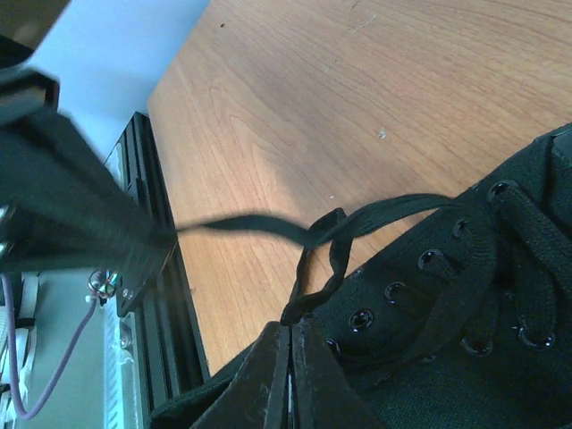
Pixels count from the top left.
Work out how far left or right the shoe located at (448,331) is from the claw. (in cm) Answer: 4.9 cm to the right
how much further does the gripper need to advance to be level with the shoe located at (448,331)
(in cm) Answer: 1.2 cm
